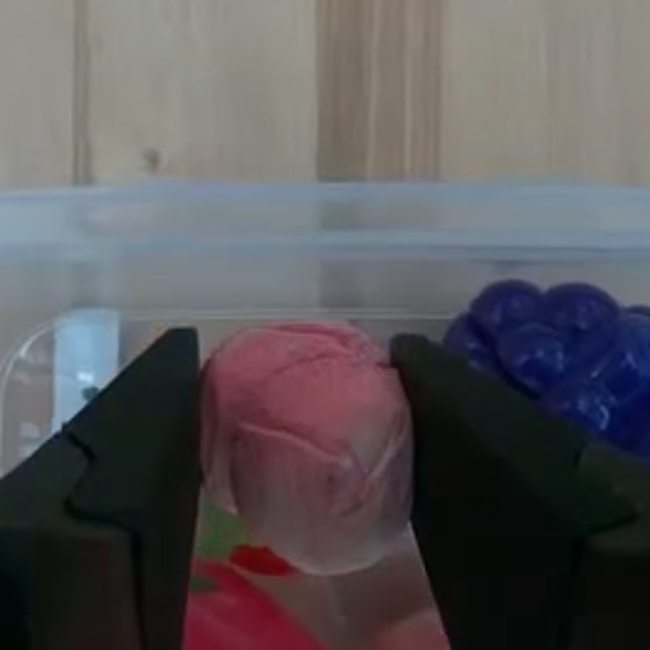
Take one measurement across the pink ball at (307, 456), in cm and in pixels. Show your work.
Physical size ≈ 2.9 cm
Edge pixels: (307, 325), (307, 569)
Size in pixels = 569 - 325 = 244 px
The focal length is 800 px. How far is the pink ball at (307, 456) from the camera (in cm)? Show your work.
Distance from the camera = focal length · physical size / size in pixels = 800 · 2.9 / 244 = 9.5 cm
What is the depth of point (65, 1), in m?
0.15
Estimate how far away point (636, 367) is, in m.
0.12
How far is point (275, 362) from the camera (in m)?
0.10
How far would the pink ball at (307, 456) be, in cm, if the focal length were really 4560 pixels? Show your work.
Distance from the camera = focal length · physical size / size in pixels = 4560 · 2.9 / 244 = 54.2 cm
